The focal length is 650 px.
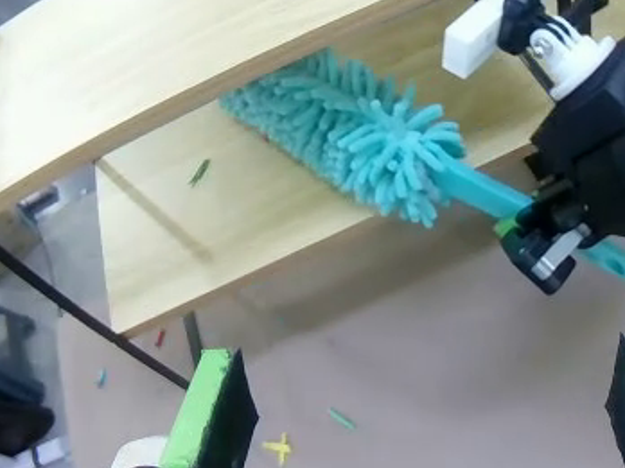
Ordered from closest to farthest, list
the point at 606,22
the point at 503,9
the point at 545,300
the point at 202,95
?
1. the point at 503,9
2. the point at 202,95
3. the point at 606,22
4. the point at 545,300

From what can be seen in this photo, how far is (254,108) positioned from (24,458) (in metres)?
1.568

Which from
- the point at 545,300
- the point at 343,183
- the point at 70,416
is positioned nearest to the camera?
the point at 343,183

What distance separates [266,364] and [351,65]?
320mm

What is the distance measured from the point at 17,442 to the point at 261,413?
135.5 centimetres

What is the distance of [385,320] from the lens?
2.032 feet

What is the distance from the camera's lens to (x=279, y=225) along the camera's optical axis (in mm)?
514

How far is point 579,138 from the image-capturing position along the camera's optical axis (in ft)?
0.886

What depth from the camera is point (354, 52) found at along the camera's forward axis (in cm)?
58.6

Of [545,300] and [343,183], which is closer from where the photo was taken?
[343,183]

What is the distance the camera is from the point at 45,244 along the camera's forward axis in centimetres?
180.8

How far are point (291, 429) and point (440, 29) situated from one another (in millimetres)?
398

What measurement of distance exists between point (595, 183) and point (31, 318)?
6.264ft

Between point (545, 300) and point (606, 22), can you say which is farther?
point (545, 300)

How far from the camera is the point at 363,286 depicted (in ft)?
2.113

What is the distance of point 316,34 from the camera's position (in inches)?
13.66

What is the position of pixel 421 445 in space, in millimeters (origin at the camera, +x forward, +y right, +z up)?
(549, 91, -188)

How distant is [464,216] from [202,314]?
0.296 m

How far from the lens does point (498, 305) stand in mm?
586

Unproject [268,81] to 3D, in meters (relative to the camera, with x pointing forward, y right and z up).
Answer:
(0.463, -0.033, 0.109)

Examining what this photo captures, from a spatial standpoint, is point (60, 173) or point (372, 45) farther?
point (372, 45)

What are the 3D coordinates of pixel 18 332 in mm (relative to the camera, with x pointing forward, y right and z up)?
(1852, -903, -308)

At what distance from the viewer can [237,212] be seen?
1.757 ft
